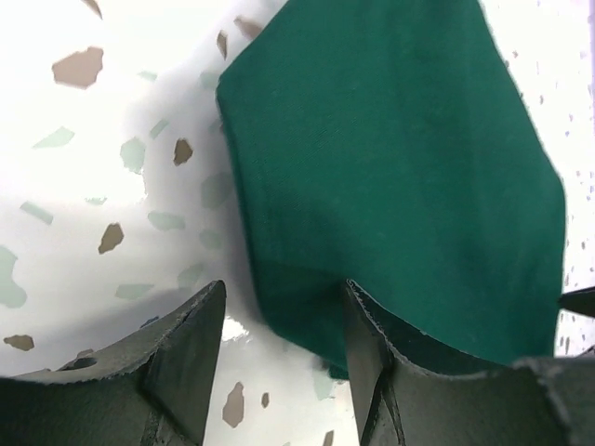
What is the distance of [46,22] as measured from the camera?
0.133 m

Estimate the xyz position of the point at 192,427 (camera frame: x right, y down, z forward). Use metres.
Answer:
(-0.031, 0.056, 0.099)

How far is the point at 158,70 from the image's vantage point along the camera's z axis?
0.520 ft

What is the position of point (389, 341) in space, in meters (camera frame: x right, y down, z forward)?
(0.020, 0.027, 0.085)

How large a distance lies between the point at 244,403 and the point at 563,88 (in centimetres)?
63.2

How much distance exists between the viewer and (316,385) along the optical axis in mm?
208

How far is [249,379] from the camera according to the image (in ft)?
0.593

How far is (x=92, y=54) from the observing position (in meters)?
0.142

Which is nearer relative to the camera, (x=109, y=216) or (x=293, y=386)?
(x=109, y=216)

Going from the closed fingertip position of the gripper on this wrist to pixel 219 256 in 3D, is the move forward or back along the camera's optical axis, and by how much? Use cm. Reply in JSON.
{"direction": "forward", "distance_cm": 2.5}

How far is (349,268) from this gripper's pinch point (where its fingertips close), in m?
0.033

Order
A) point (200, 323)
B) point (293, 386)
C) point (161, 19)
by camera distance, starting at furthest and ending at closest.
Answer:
point (293, 386) → point (161, 19) → point (200, 323)

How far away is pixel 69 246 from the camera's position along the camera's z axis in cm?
13.4

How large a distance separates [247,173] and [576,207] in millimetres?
617

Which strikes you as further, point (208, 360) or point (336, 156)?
point (336, 156)

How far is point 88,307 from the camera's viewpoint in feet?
0.452

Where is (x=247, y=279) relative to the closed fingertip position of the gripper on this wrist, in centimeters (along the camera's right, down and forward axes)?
(-2.0, 0.2, 3.5)

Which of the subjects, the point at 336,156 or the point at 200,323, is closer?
the point at 200,323

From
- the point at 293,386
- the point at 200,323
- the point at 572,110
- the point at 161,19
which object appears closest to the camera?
the point at 200,323

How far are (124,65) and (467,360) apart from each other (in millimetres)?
162

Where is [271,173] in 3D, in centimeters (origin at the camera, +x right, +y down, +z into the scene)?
(-1.2, -2.0, 13.9)

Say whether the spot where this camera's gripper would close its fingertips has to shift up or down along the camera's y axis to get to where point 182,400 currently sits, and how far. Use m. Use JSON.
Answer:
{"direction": "down", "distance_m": 0.019}

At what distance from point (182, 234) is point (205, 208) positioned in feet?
0.054

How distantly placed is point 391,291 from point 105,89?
0.154 m

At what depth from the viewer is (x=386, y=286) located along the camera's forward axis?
17.5 centimetres

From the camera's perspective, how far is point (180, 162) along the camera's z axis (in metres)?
0.163

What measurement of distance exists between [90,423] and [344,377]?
0.182 metres
